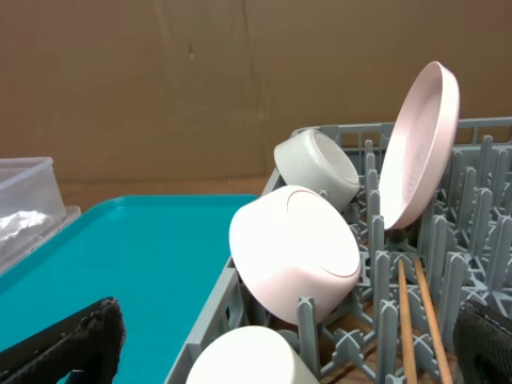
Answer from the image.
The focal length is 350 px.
how much to nudge the hand left or right for the teal tray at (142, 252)
Roughly is fine. Tell me briefly. Answer: Close to 19 cm to the left.
What's the along-axis gap between the gripper tips and the teal tray? Roughly is fine. Tell me briefly. Answer: Approximately 31 cm.
